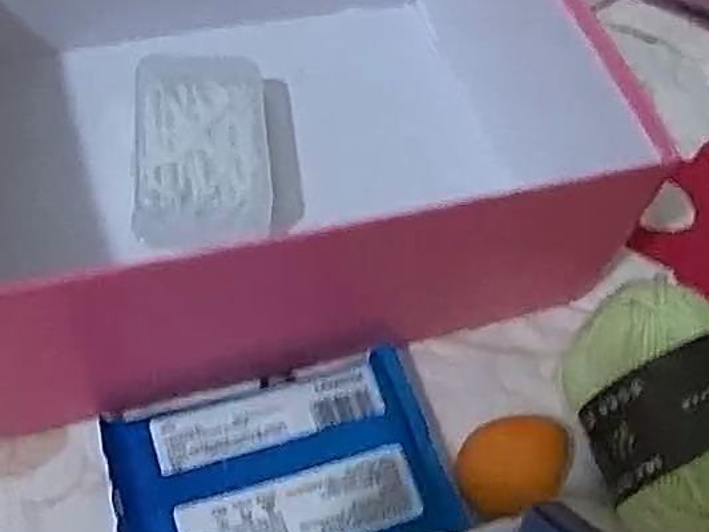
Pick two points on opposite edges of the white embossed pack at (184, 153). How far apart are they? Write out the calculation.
True size ≈ 6.1 cm
Edge pixels: (135, 153), (273, 153)
Size in the image = 273 − 135 = 138 px
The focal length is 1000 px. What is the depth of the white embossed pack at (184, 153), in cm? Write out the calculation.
Depth = focal length × true size / size in the image = 1000 × 6.1 / 138 = 44.2 cm
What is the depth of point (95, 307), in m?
0.316
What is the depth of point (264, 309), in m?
0.351
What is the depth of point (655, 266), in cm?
45.4
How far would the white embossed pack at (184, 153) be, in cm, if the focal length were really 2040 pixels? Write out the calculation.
Depth = focal length × true size / size in the image = 2040 × 6.1 / 138 = 90.2 cm
